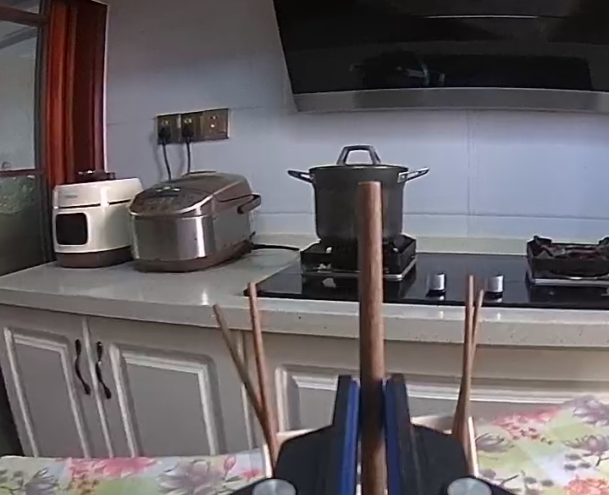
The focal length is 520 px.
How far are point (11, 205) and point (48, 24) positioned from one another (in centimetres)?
60.4

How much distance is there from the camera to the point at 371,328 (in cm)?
12.9

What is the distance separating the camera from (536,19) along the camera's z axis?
997 mm

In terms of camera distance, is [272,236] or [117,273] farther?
[272,236]

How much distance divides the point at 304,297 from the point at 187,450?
429 millimetres

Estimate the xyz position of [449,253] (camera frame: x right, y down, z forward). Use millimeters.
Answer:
(353, 15, 1248)

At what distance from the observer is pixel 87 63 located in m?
1.599

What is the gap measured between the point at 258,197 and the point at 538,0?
2.794 ft

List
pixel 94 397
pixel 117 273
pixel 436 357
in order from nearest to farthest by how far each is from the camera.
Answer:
pixel 436 357 → pixel 94 397 → pixel 117 273

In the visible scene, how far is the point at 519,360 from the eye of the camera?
75.9cm

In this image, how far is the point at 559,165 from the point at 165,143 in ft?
3.770

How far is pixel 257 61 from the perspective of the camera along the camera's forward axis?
4.729 ft

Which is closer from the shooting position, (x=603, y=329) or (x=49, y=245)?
(x=603, y=329)

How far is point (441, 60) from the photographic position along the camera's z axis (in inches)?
44.71

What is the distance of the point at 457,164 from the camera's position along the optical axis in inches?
51.11

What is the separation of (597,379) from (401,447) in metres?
0.791

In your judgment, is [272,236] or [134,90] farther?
[134,90]

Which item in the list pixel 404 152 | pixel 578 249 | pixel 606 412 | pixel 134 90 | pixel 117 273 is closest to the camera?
pixel 606 412

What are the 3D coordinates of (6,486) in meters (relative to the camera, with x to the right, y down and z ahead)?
(-0.355, 0.266, 0.489)

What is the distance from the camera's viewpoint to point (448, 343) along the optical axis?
2.600ft

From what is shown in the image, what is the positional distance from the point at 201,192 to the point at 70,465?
2.488ft

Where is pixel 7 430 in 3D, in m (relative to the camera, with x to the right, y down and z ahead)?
(-0.972, 0.563, 1.410)

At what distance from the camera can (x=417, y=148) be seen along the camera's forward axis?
1328 mm
